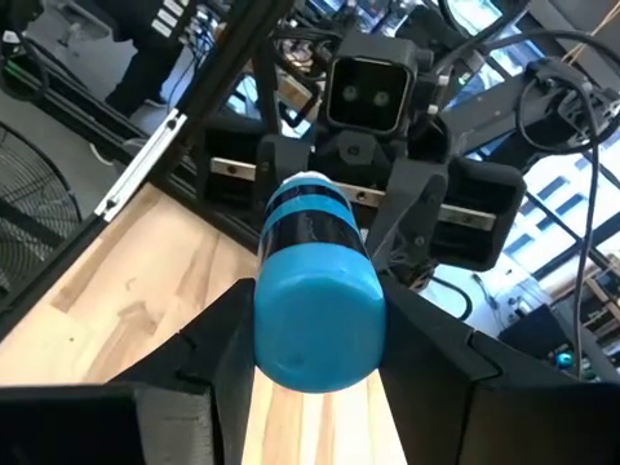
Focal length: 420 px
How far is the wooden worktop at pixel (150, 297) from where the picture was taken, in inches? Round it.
16
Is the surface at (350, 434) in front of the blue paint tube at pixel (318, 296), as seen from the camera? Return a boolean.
false
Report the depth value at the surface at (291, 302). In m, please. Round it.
0.09
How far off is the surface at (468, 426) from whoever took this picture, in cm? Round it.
6
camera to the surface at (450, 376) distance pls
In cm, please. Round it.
7
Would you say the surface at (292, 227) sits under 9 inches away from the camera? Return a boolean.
true
